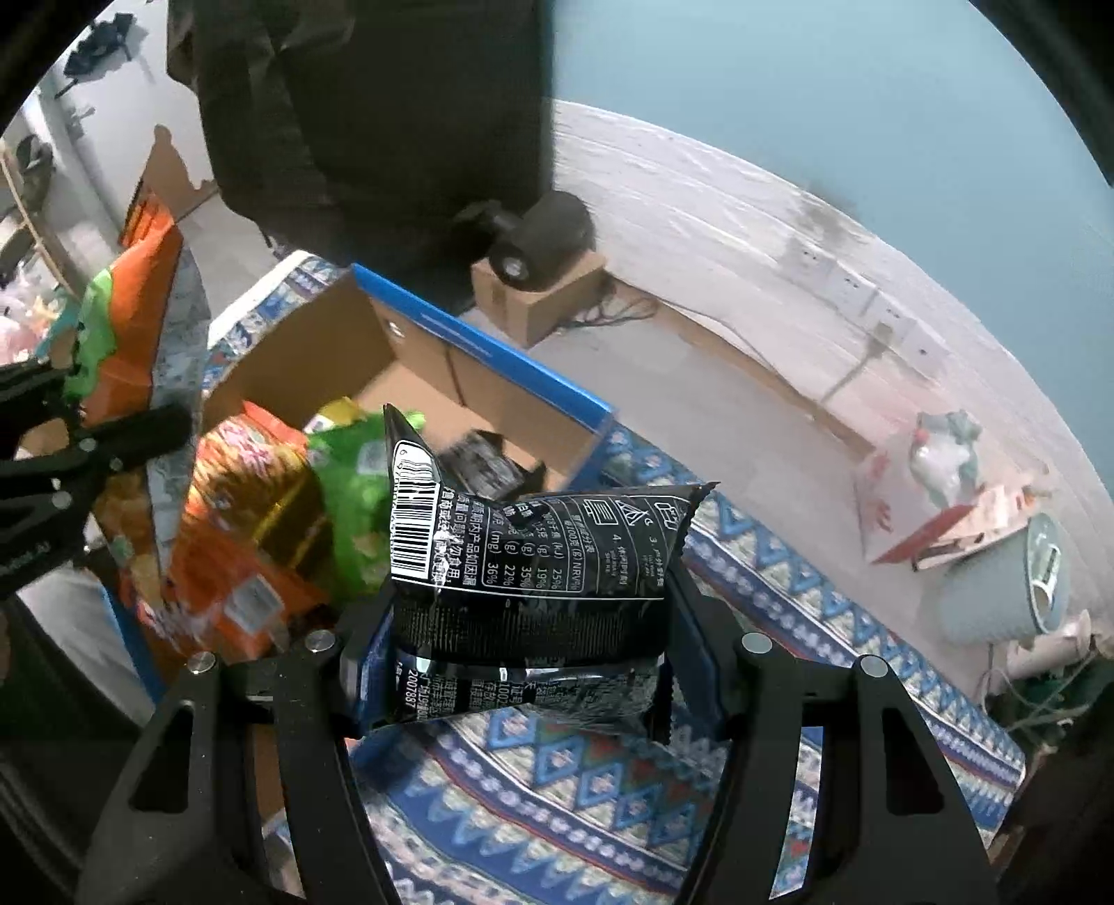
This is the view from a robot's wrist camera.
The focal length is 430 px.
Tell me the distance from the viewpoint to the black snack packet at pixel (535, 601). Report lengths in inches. ~3.5 inches.
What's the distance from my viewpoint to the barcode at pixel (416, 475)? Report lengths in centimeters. ~8.9 centimeters.
